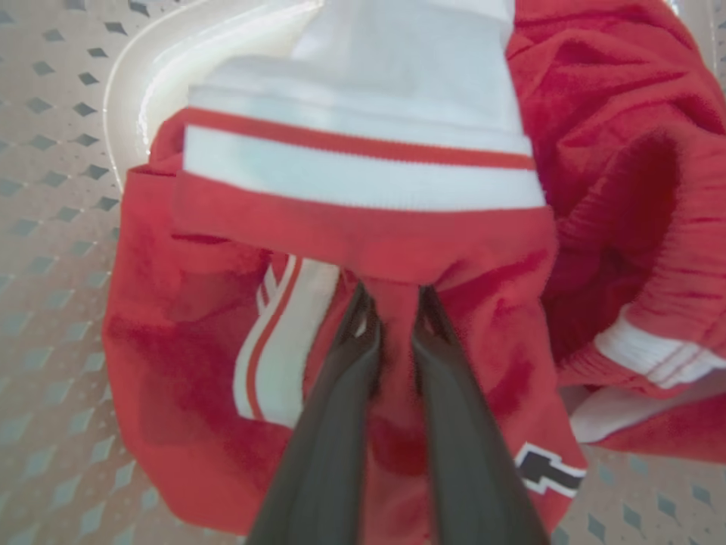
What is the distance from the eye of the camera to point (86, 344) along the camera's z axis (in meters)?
0.14

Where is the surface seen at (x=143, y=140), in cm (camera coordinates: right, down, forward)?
(-8.7, -5.2, 15.2)

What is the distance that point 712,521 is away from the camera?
0.10 m

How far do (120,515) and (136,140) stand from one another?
13.3 centimetres

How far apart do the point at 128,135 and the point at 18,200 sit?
0.04m

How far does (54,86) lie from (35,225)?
0.04 metres

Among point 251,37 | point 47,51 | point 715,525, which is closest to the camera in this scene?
point 715,525

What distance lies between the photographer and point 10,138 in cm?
11.6

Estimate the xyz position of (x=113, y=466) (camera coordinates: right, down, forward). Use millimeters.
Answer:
(-82, 64, 129)

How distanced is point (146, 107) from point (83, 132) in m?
0.02

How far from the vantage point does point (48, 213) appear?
12.9 cm

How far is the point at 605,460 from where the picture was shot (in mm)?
121

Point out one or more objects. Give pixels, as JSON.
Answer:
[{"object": "white striped band", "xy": [361, 162]}, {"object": "thicker ribbed cuff", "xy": [686, 250]}]

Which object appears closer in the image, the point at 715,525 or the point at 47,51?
the point at 715,525

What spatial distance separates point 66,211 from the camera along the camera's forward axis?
135 mm

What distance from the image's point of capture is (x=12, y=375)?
114 mm

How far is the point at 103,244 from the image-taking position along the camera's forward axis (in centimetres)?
14.7

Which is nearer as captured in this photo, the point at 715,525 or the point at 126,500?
the point at 715,525
